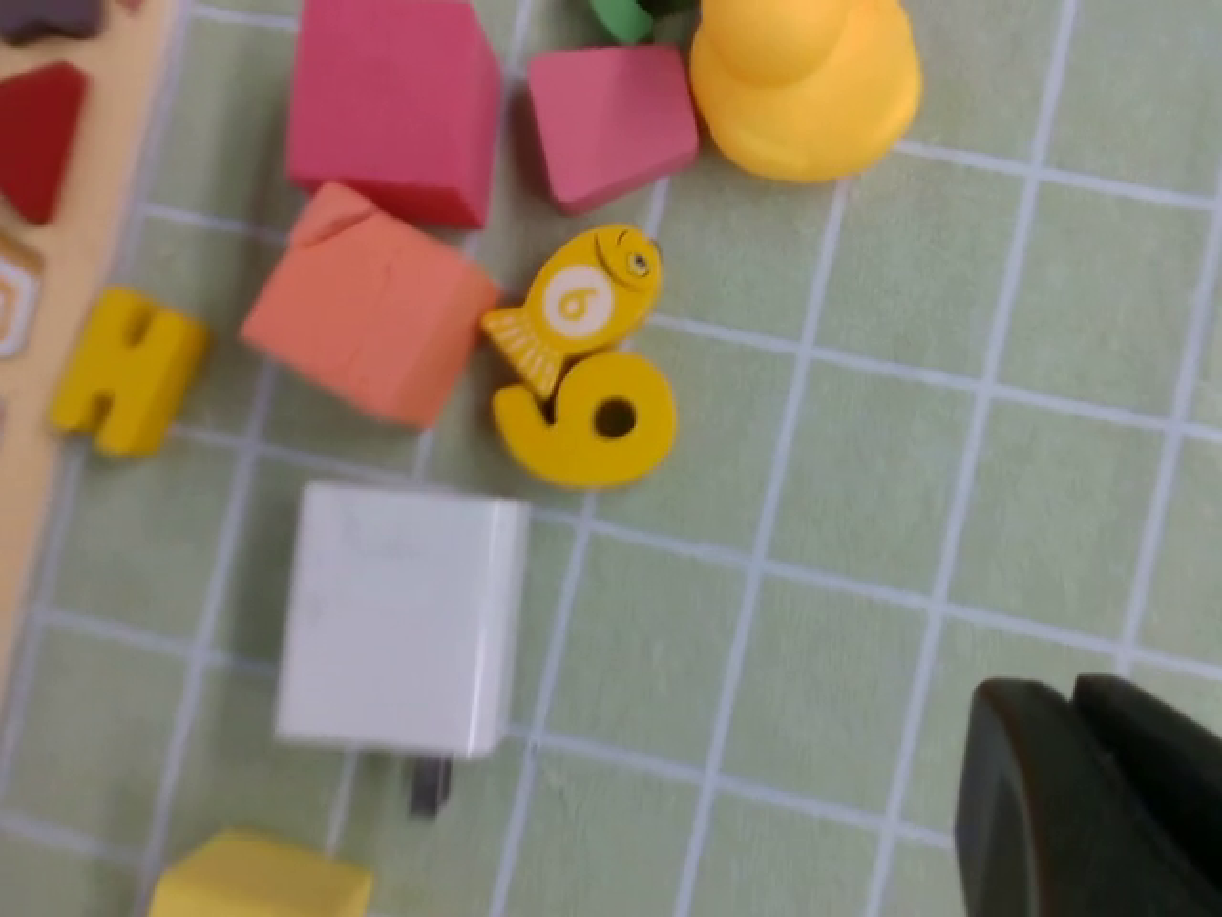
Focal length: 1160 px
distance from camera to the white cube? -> 9.5 inches
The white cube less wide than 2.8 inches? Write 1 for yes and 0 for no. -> 1
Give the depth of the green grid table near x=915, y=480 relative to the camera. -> 10.2 inches
